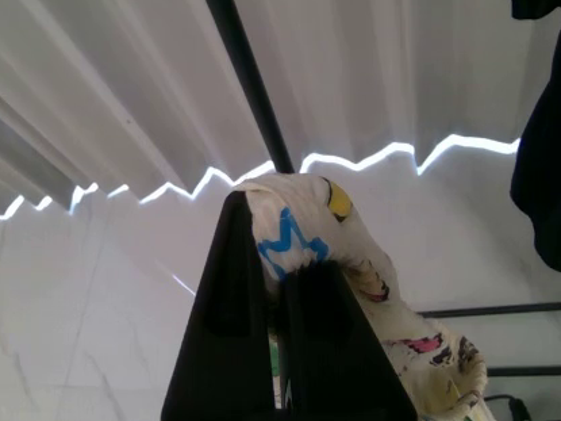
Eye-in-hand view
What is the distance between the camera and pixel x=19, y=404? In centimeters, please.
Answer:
Roughly 124.9 cm.
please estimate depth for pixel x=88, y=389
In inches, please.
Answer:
48.3 in.
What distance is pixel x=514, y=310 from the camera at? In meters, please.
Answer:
Roughly 1.103 m from the viewpoint.
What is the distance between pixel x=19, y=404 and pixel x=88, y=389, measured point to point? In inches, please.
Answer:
About 9.7 in apart.
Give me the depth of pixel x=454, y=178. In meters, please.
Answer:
The depth is 1.306 m.
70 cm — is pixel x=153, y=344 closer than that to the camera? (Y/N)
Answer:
N.
